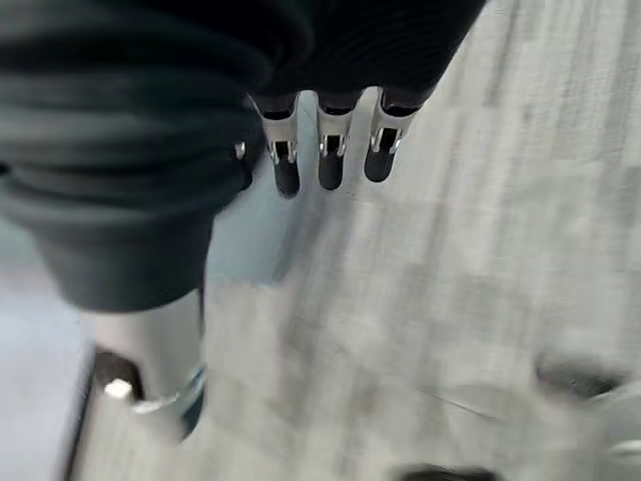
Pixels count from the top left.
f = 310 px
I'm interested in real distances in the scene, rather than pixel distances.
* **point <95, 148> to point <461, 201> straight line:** 64.4 centimeters
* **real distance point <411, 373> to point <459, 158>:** 41.8 centimeters
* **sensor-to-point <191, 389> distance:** 14.9 centimeters
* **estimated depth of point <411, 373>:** 60.1 centimeters
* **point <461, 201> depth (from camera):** 59.6 centimeters
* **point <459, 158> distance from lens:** 60.7 centimeters
